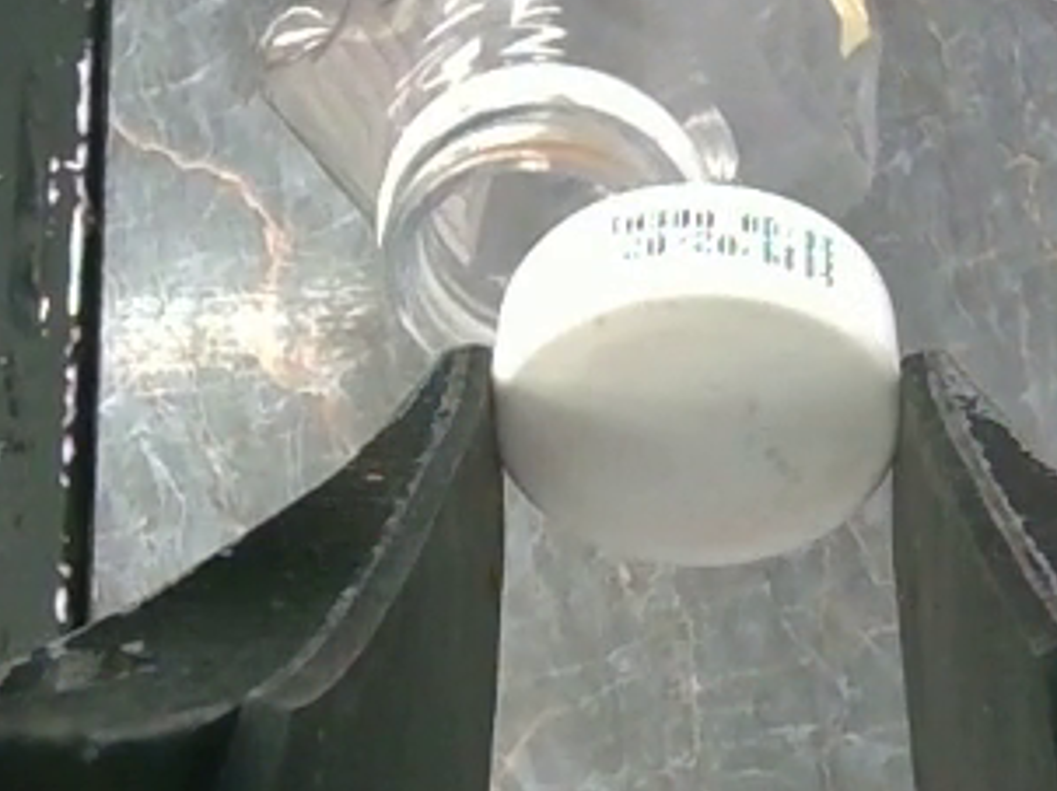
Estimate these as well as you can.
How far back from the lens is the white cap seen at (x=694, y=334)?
5.2 inches
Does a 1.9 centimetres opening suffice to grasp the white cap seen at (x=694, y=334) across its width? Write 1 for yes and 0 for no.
0
